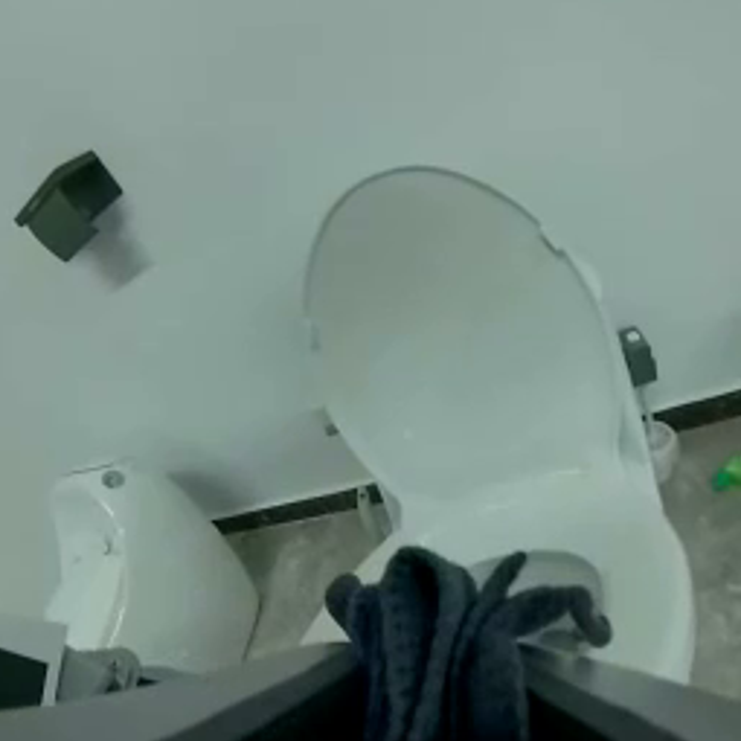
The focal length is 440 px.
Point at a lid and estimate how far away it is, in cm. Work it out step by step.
Location: (463, 353)
Opposite edges: (314, 358), (592, 295)
Size in the image = √((592 − 314)² + (358 − 295)²) = 285 px
Actual size ≈ 31.7 cm
Depth = focal length × actual size ÷ size in the image = 440 × 31.7 ÷ 285 = 48.9 cm
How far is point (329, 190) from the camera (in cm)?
66.4
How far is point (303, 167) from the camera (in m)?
0.635
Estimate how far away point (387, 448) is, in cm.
58.2
